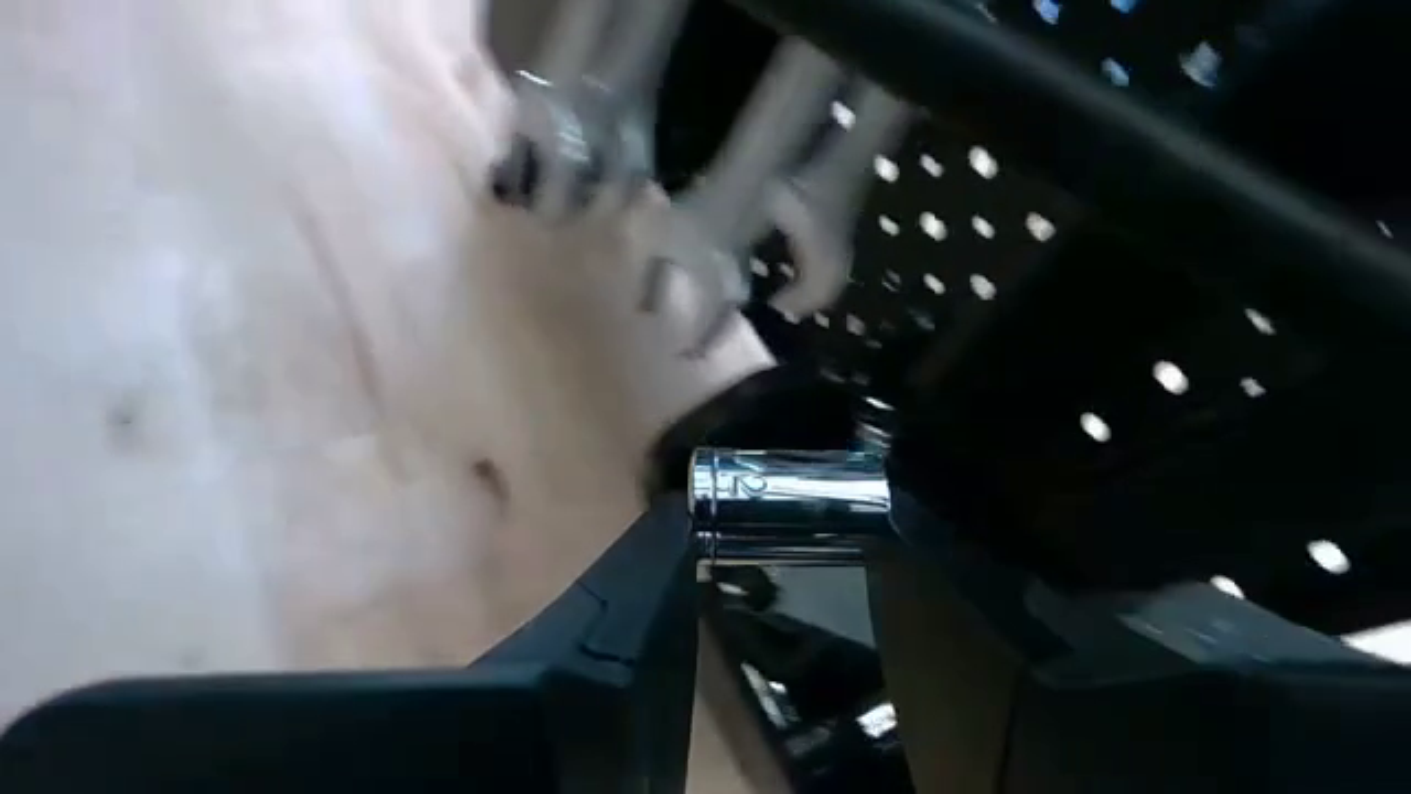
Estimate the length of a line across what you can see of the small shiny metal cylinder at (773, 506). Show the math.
Actual span ≈ 2.7 cm
Edges: (691, 506), (889, 506)
Span in pixels = 889 − 691 = 198 px
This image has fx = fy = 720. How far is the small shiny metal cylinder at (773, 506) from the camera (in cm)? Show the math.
Distance = focal length × actual span / span in pixels = 720 × 2.7 / 198 = 9.8 cm
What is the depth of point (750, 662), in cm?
16.5
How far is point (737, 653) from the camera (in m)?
0.165
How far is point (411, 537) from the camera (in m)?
0.219
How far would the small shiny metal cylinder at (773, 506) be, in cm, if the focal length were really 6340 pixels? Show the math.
Distance = focal length × actual span / span in pixels = 6340 × 2.7 / 198 = 86.5 cm
